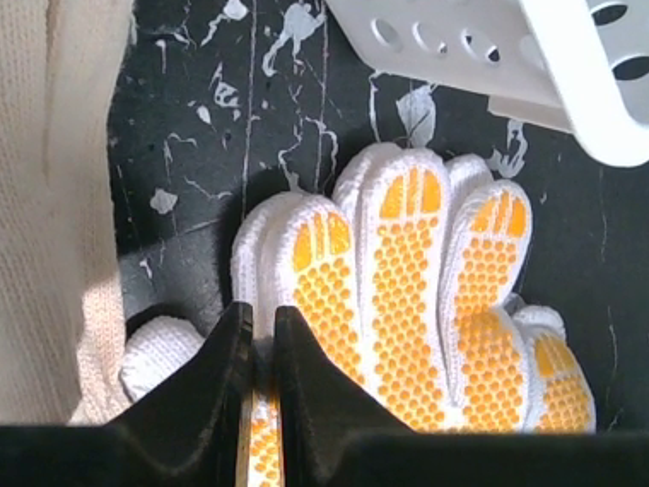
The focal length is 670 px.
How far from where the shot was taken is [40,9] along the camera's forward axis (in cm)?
10.5

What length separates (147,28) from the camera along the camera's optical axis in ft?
0.48

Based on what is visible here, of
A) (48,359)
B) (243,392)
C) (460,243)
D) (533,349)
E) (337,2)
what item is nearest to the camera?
(243,392)

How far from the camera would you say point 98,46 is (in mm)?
122

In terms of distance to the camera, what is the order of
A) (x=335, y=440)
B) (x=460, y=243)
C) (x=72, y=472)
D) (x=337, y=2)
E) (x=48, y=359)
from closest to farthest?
(x=72, y=472) < (x=335, y=440) < (x=48, y=359) < (x=337, y=2) < (x=460, y=243)

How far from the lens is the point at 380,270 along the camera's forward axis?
18.8cm

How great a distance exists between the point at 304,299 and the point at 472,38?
0.08 m

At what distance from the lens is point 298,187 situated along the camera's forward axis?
0.18 meters

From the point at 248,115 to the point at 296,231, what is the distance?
0.03 m

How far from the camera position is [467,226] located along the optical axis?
0.659 ft

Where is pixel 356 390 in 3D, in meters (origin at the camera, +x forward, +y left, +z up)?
(0.096, -0.004, -0.021)

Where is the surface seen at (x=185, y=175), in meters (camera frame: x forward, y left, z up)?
(0.163, 0.034, 0.017)

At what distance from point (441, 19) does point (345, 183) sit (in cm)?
5.8

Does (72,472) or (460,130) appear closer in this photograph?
(72,472)

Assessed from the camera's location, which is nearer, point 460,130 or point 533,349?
point 460,130

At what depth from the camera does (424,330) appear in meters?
0.20

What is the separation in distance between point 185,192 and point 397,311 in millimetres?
73

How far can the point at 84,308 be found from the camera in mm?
144

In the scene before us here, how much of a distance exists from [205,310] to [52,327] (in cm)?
5.0

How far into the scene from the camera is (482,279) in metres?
0.21

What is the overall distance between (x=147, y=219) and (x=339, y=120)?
0.06 metres

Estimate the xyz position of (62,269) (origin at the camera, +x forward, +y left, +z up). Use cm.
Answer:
(13.1, 5.3, -0.5)

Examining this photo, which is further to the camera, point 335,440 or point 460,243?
point 460,243
